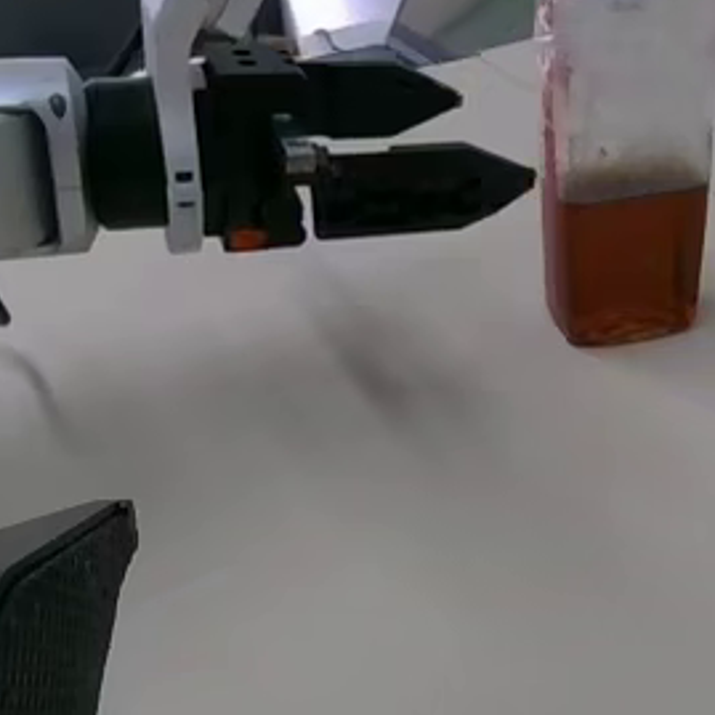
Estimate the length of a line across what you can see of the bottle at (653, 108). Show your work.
Real span ≈ 5.9 cm
Edges: (543, 108), (713, 108)
Apparent span = 713 - 543 = 170 px
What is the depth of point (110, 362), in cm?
43.9
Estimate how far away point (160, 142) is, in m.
0.328
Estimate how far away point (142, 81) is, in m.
0.331
